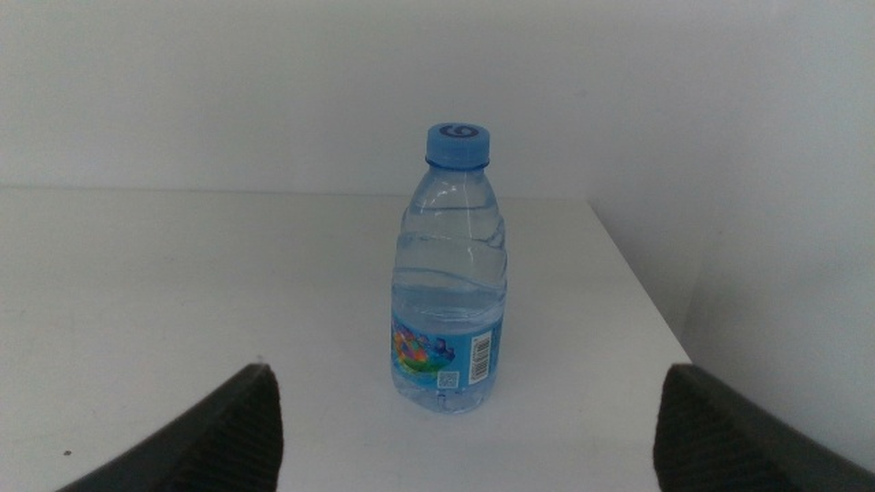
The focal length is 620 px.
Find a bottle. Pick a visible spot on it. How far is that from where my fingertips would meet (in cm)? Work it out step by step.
Where the fingertips would meet: at (466, 416), depth ≈ 11.9 cm
Bottle: at (451, 257), depth ≈ 32.3 cm
Forward = object depth − fingertip depth = 32.3 − 11.9 = 20.4 cm
Right of the fingertips ≈ 0.5 cm
Down from the fingertips ≈ -2.8 cm
Total distance = √(forward² + right² + down²) = √(20.4² + 0.5² + (-2.8)²) = 20.6 cm
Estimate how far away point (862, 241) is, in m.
0.439
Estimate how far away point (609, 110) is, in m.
0.602
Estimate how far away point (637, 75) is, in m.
0.587
